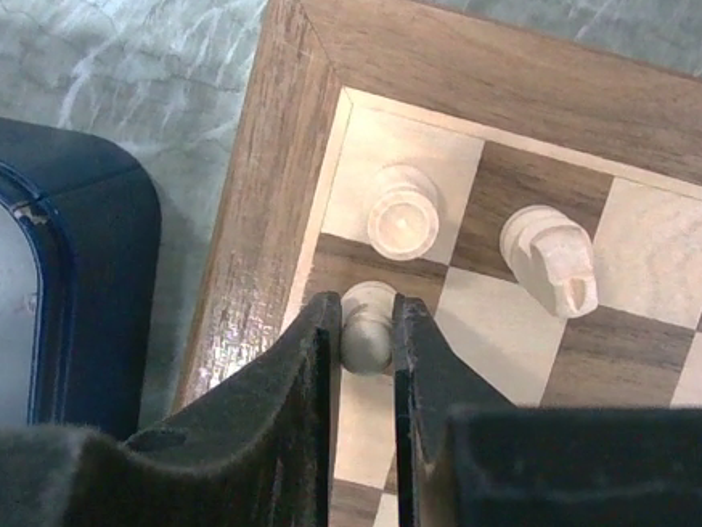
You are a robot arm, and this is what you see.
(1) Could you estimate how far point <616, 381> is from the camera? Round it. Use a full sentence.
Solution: The camera is separated from point <616, 381> by 17cm.
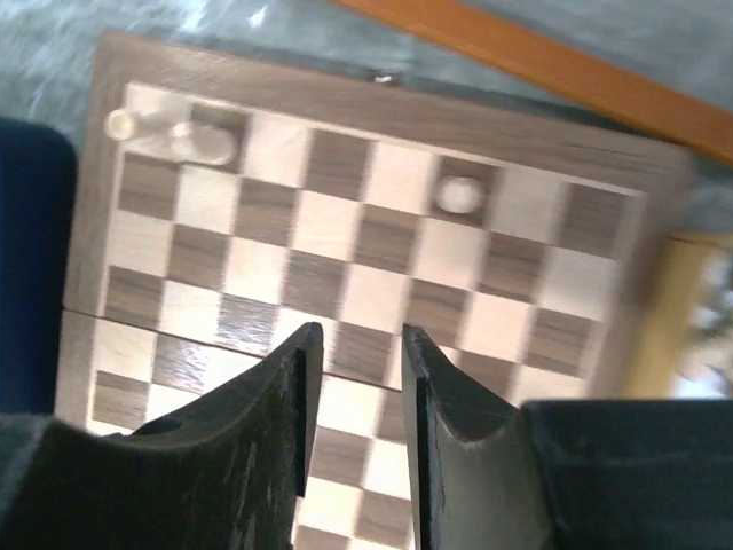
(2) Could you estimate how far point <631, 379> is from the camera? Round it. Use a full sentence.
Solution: The camera is separated from point <631, 379> by 23cm.
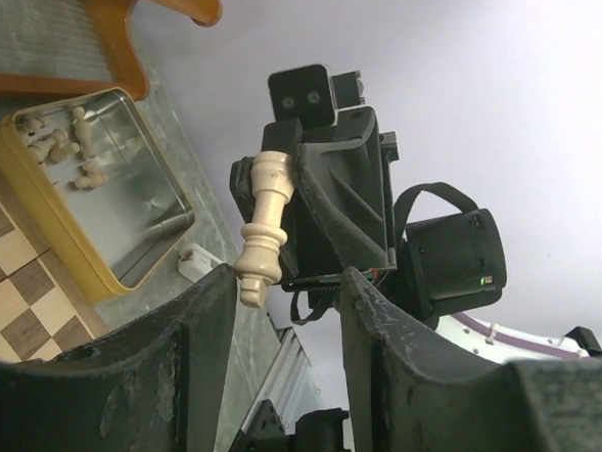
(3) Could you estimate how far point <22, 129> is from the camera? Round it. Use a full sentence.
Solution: The camera is separated from point <22, 129> by 40cm.
